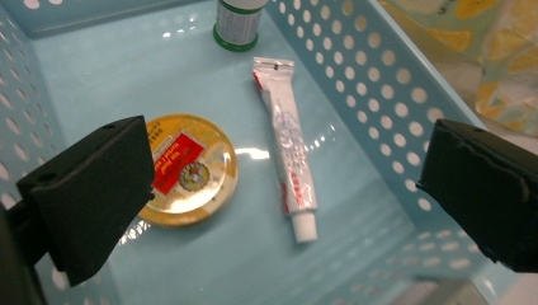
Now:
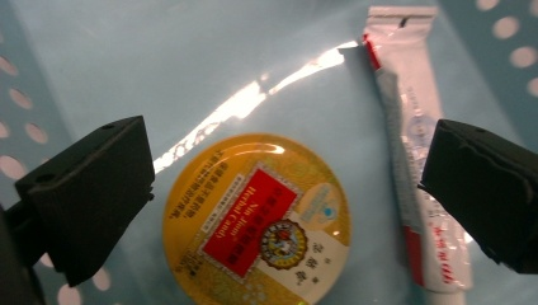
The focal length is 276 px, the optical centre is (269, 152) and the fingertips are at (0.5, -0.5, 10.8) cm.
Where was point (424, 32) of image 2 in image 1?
[289, 74]
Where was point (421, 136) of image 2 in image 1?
[284, 124]
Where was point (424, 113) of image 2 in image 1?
[286, 111]
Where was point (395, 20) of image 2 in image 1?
[271, 66]
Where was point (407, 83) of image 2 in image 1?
[277, 96]
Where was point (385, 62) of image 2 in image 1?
[264, 86]
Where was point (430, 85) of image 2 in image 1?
[291, 98]
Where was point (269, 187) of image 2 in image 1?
[187, 143]
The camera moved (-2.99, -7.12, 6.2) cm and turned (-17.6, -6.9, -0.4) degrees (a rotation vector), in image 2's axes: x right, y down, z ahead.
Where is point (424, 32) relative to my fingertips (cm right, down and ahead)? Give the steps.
Same point in image 1: (289, 74)
Lens distortion: small
Without the rotation = (289, 74) rotated by (17.6, 6.9, 0.4) degrees = (330, -32)
Parallax in x = 330 − 424 = -94 px
Pixels from centre = 330 − 269 = 61 px
Depth = (focal length × move right − pixels from centre × move ahead) / parallax = (276 × (-2.99) − 61 × 6.2) / (-94) = (-825.24 − 378.2) / (-94) = -1203.44 / (-94) = 12.8 cm
Right of the camera = (x − centre x) × depth / focal length = (424 − 269) × 12.8 / 276 = 7.2 cm
Down from the camera = (y − centre y) × depth / focal length = (32 − 152) × 12.8 / 276 = -5.6 cm
From the fingertips = (right, down, depth) − fingertips = (7.2, -5.6, 12.8) − (0.5, -0.5, 10.8) = (6.7, -5.1, 2.0) cm
Between the fingers? no
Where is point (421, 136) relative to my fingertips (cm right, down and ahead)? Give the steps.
Same point in image 1: (284, 124)
Lens distortion: small
Without the rotation = (284, 124) rotated by (17.6, 6.9, 0.4) degrees = (321, 32)
Parallax in y = 32 − 136 = -104 px
Pixels from centre = 32 − 152 = -120 px
Depth = (focal length × move down − pixels from centre × move ahead) / parallax = (276 × (-7.12) − (-120) × 6.2) / (-104) = (-1965.12 − (-744)) / (-104) = -1221.12 / (-104) = 11.7 cm
Right of the camera = (x − centre x) × depth / focal length = (421 − 269) × 11.7 / 276 = 6.4 cm
Down from the camera = (y − centre y) × depth / focal length = (136 − 152) × 11.7 / 276 = -0.7 cm
From the fingertips = (right, down, depth) − fingertips = (6.4, -0.7, 11.7) − (0.5, -0.5, 10.8) = (5.9, -0.2, 0.9) cm
Between the fingers? no
